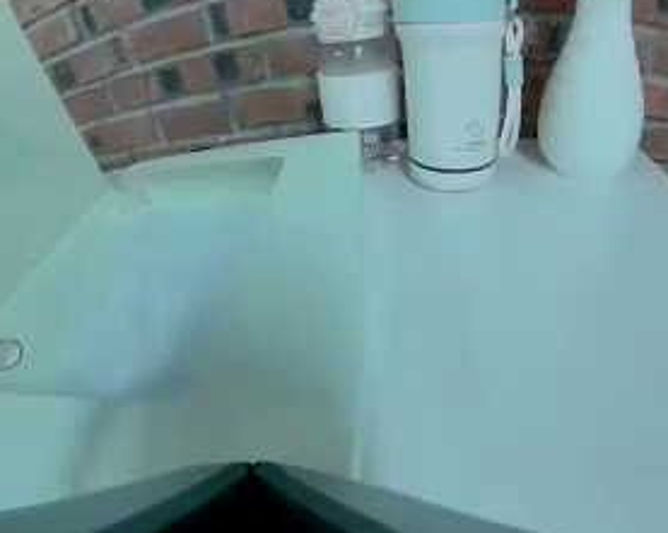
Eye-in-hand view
(1) Does the point at [432, 440] appear closer to the camera than the point at [466, 198] in this picture? True or false?
Solution: true
(2) What is the direct line distance between the point at [177, 244] and the point at [432, 440]? In centimetres, please.
Solution: 23.1 cm
(3) Would you say the point at [384, 75] is behind the point at [177, 244], depth-wise, from the camera's view? True or false?
Solution: true
(4) Estimate the distance from the camera to the point at [230, 157]. In centimetres, please.
Solution: 30.6 cm
(5) Work out how far the point at [449, 206] is from the camera's viewpoint. In centimetres, please.
Solution: 31.5 cm
(6) Report the depth value at the point at [367, 6]. In centimetres, please.
Solution: 28.1 cm
